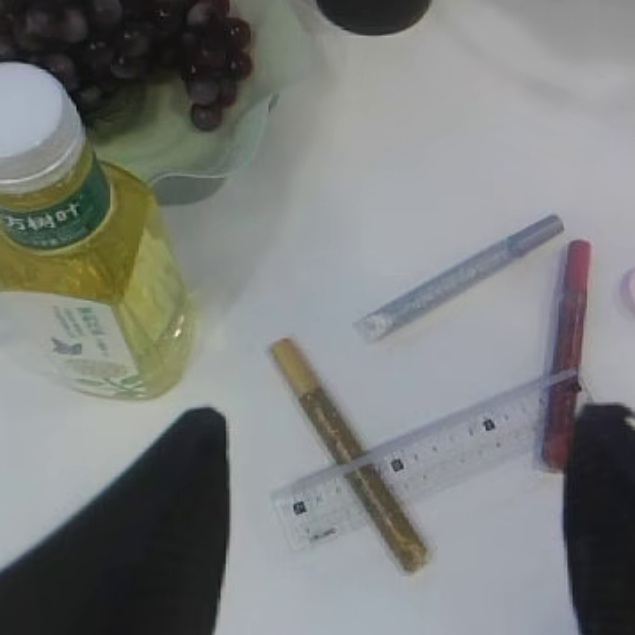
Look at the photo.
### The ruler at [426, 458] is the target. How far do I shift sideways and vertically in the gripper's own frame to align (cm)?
Right: 2 cm, down: 19 cm

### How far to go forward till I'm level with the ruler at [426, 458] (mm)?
266 mm

